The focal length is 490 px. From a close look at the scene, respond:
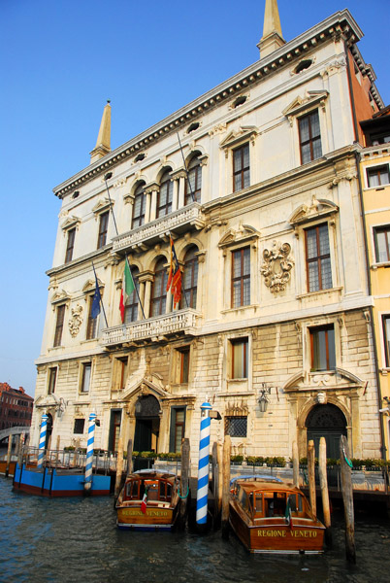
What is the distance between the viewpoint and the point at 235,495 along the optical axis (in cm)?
1503

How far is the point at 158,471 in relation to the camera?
17344mm

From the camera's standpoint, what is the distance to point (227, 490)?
537 inches

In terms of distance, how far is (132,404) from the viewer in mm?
26094

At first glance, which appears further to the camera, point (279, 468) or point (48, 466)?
point (48, 466)

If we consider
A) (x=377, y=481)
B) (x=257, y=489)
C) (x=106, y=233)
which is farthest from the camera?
(x=106, y=233)

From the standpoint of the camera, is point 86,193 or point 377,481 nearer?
point 377,481

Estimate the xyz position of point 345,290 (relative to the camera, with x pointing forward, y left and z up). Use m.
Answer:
(18.72, -5.74, 0.06)

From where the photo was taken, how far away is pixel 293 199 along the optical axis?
859 inches

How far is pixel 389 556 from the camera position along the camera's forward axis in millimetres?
11758

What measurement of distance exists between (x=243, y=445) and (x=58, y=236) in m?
24.1

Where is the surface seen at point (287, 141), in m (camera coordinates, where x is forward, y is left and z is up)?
(23.00, -4.33, 7.00)

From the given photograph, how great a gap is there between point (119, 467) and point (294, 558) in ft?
27.5

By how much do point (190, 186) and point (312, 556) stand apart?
19442 mm

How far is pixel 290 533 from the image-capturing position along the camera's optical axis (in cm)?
1170

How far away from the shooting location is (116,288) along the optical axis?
1181 inches

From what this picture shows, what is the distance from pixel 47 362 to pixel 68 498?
48.6 ft

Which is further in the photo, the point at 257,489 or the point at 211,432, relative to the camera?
the point at 211,432

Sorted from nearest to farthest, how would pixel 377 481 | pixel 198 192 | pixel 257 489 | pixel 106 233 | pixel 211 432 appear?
pixel 257 489
pixel 377 481
pixel 211 432
pixel 198 192
pixel 106 233

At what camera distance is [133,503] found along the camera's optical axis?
47.8 ft

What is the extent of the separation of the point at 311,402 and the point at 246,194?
10.4 meters

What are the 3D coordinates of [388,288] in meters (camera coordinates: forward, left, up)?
(17.72, -6.97, 0.12)

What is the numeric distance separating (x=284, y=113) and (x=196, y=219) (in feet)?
21.6
